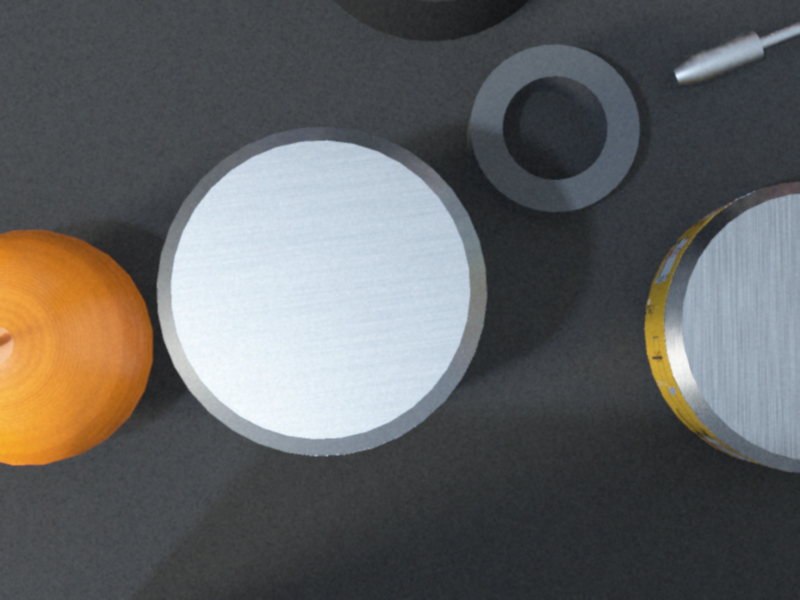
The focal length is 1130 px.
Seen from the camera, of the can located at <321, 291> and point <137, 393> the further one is point <137, 393>.
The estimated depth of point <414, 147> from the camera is 36.2cm.
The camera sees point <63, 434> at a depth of 30.7cm.
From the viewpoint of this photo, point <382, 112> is 36.2cm away.
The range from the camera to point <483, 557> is 35.4cm.
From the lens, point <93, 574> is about 35.4cm away.
